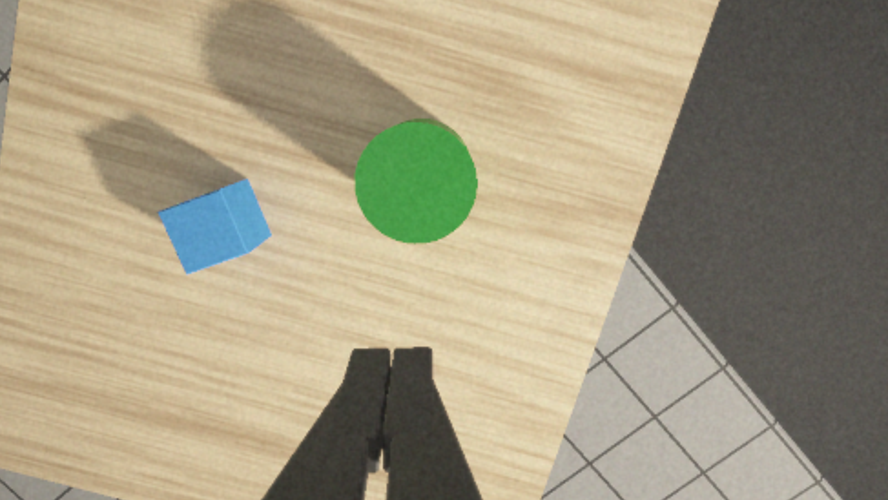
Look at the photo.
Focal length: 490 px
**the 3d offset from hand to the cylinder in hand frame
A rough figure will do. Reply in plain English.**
Relative to the gripper's fingertips, the cylinder is positioned 5 mm right, 31 mm up and 104 mm forward.

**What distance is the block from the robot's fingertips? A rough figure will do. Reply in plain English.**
The distance separating the block from the fingertips is 164 mm.

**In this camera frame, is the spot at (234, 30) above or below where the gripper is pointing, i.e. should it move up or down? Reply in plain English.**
For pointing at the spot at (234, 30), the required shift in the wrist image is up.

